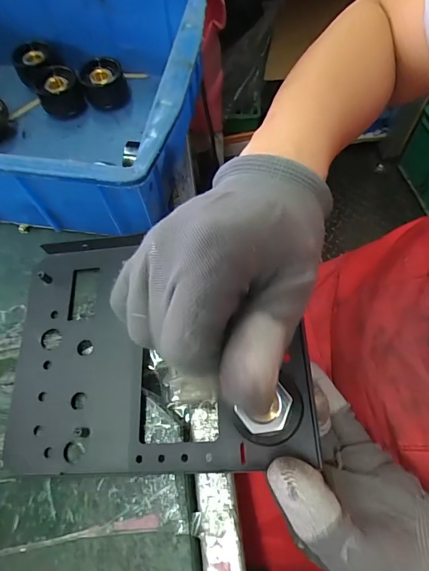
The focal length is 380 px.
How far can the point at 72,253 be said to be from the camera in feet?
0.934

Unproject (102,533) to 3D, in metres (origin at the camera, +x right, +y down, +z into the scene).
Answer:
(-0.062, 0.139, 0.213)

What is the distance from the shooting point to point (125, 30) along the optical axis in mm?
337

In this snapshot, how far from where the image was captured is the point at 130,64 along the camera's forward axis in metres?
0.364

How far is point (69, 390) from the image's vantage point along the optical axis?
9.54 inches

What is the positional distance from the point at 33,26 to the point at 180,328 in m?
0.366

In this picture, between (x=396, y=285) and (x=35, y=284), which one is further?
(x=396, y=285)

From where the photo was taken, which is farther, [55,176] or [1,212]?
[1,212]

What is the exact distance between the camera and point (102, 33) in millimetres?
342

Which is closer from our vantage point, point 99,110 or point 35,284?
point 35,284

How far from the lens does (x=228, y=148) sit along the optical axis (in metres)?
1.214

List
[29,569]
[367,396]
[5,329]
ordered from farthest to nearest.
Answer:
[367,396] > [5,329] > [29,569]

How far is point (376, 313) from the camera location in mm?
345

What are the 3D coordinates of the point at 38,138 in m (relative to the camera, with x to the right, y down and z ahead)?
(-0.158, -0.132, 0.341)

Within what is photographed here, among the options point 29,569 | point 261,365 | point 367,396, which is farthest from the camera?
point 367,396

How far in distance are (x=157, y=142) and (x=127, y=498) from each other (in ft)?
0.684

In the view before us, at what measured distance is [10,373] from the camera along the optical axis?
10.08 inches

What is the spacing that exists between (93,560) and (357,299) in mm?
296

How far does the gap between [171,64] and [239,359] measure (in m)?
0.214

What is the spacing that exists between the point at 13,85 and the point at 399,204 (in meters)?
1.182

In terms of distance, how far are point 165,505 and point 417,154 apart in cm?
121.7

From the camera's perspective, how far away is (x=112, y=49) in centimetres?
35.6

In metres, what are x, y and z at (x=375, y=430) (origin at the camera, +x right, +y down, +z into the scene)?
(0.137, 0.124, 0.324)
